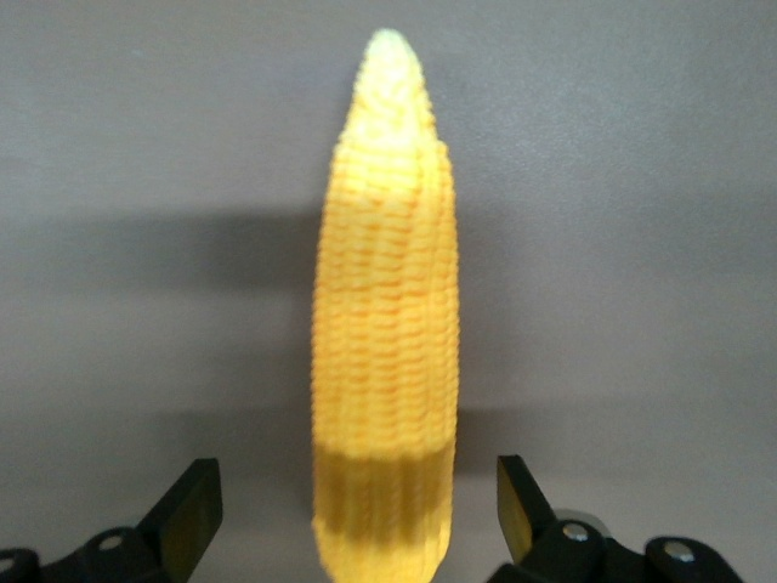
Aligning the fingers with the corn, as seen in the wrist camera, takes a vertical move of 2.7 inches up.
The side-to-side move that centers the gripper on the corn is 0.4 inches to the right.
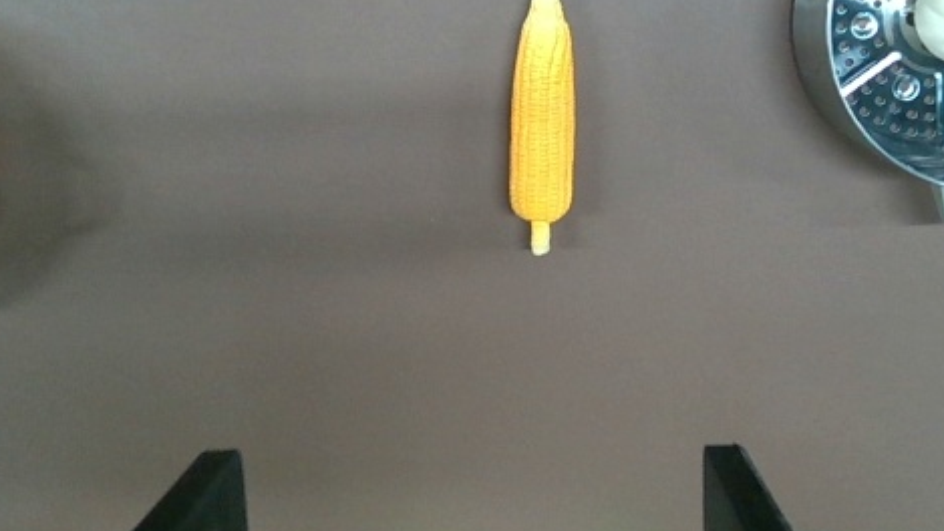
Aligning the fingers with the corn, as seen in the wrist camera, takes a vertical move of 2.6 inches up.
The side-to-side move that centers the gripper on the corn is 1.0 inches to the right.
